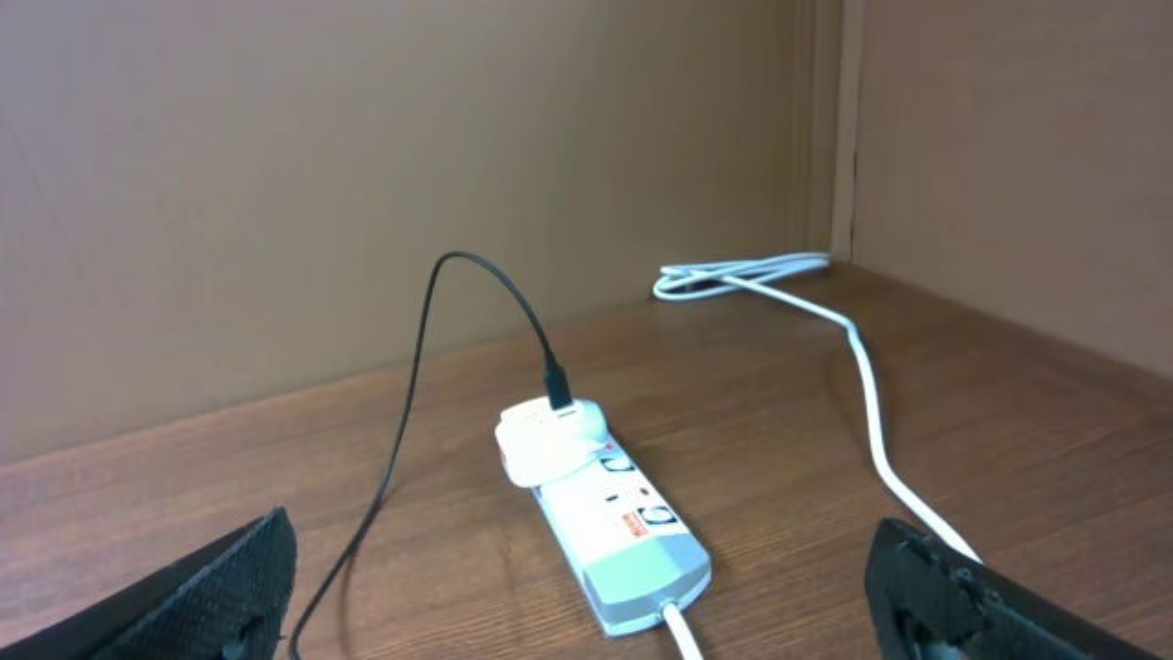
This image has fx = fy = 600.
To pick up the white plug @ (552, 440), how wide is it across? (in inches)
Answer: 2.7 inches wide.
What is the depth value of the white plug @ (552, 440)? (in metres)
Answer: Depth: 0.366 metres.
